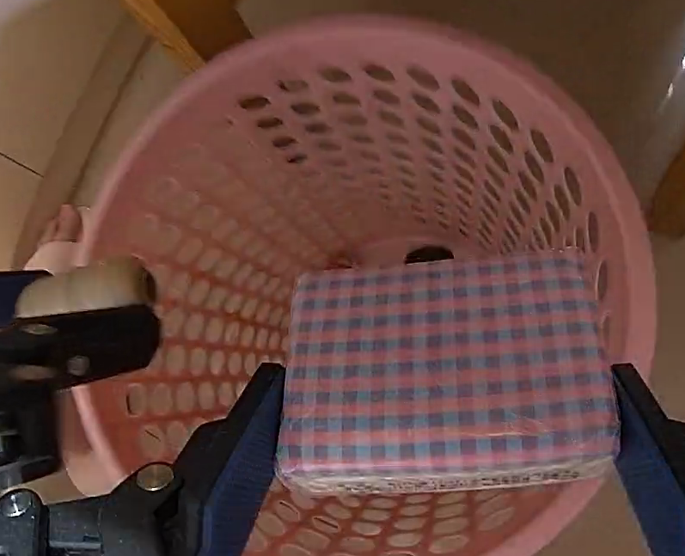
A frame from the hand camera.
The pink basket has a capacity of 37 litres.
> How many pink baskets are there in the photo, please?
There is one pink basket.
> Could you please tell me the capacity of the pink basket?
37 litres.
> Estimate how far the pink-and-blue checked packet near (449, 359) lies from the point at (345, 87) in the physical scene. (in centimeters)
about 17.9 centimeters
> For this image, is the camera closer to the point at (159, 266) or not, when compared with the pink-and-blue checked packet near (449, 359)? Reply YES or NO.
NO
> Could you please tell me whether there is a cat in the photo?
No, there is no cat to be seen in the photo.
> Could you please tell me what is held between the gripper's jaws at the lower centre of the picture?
It is a rectangular packet with a pink-and-blue checked pattern.
